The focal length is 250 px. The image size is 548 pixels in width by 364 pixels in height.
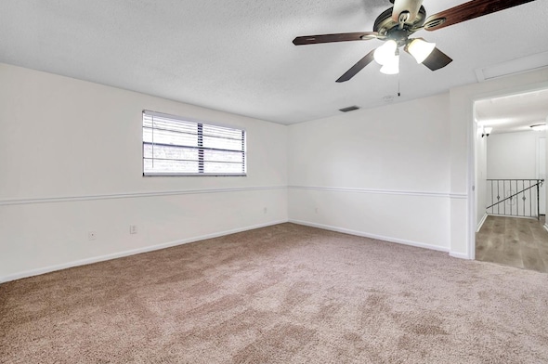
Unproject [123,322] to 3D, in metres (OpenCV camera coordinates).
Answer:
(-1.16, 1.08, 1.95)

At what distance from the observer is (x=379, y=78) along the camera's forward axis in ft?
9.81

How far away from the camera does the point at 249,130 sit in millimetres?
5049

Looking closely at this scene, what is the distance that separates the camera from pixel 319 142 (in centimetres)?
521

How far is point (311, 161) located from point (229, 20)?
376 centimetres

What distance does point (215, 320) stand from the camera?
197cm

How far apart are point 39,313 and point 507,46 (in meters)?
4.64

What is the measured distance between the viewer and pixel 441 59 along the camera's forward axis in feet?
5.96

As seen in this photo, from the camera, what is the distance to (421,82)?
3141 mm

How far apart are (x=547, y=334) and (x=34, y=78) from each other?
522 cm

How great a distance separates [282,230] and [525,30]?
4.15 meters

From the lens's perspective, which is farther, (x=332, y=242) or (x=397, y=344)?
(x=332, y=242)

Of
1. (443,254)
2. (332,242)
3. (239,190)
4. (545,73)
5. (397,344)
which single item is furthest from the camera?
(239,190)

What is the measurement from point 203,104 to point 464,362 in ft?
13.7

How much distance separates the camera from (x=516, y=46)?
88.2 inches

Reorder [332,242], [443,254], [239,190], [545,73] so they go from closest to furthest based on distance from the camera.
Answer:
[545,73] → [443,254] → [332,242] → [239,190]

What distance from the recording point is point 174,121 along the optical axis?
13.1ft

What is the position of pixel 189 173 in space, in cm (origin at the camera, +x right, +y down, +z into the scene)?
(-141, -15, 416)

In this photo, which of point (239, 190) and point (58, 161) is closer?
point (58, 161)

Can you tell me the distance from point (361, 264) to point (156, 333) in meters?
2.37

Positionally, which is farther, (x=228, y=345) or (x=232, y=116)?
(x=232, y=116)

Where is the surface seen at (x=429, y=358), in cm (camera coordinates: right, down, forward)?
(95, 108, 156)

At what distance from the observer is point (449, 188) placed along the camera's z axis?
11.8ft
